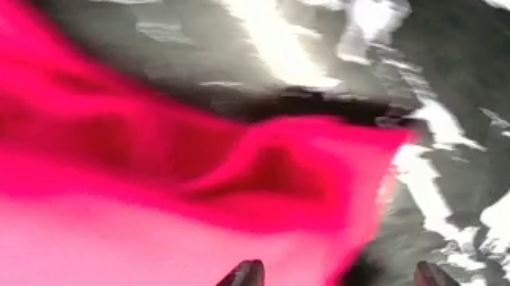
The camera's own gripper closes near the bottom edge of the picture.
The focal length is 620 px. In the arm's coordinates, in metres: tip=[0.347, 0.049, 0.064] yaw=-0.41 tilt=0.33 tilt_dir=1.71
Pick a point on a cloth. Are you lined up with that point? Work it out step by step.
Cloth: at (33, 209)
Going straight down, the gripper lands at: (368, 165)
Offset right in the image ≈ -0.107 m
Offset up in the image ≈ -0.015 m
Image right, in the arm's axes = (cos(yaw), sin(yaw)) = (cos(-0.41), sin(-0.41)) = (0.917, -0.399)
Image up, in the arm's axes = (-sin(yaw), cos(yaw)) = (0.399, 0.917)
Move = offset right × image right + offset up × image up = -0.107 × (0.917, -0.399) + (-0.015) × (0.399, 0.917) = (-0.104, 0.029) m
Goal = tip + move = (0.347, 0.049) + (-0.104, 0.029) = (0.243, 0.078) m
Distance to move = √((-0.104)² + 0.029²) = 0.108 m
Lined up (within 0.02 m)? 0.108 ≥ 0.02, so no
